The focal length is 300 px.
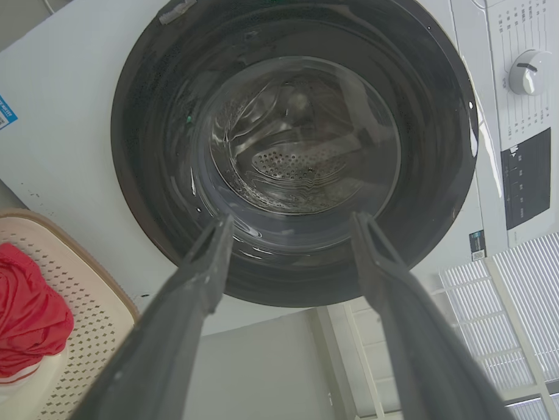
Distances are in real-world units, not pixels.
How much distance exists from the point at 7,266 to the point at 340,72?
528 millimetres

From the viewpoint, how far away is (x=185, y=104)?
39.8cm

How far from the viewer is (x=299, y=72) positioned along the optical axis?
1.308 feet

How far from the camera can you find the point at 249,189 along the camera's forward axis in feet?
1.76

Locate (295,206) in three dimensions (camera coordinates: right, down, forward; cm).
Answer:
(2.9, -0.6, 55.3)

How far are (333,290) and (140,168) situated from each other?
358 mm

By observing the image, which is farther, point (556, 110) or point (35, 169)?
point (35, 169)

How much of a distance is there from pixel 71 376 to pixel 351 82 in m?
0.63

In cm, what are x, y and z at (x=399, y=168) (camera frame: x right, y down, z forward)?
(17.2, -5.9, 41.9)

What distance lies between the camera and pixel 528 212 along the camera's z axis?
1.558 feet

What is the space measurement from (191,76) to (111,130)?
0.13m

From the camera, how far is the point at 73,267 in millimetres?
475

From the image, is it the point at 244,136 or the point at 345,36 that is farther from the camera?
the point at 244,136

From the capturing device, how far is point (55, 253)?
18.09 inches

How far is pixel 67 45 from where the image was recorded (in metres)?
0.38

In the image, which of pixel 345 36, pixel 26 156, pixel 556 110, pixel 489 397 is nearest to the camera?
pixel 489 397

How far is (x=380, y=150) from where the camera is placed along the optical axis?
435 millimetres

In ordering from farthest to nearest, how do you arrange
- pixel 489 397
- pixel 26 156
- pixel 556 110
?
pixel 26 156 → pixel 556 110 → pixel 489 397

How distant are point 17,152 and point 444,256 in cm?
72.7

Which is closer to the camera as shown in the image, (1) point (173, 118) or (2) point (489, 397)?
(2) point (489, 397)

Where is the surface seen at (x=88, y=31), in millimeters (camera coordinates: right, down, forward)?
(-241, -224, 374)

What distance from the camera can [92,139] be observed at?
0.45m

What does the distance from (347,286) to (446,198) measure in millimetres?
212
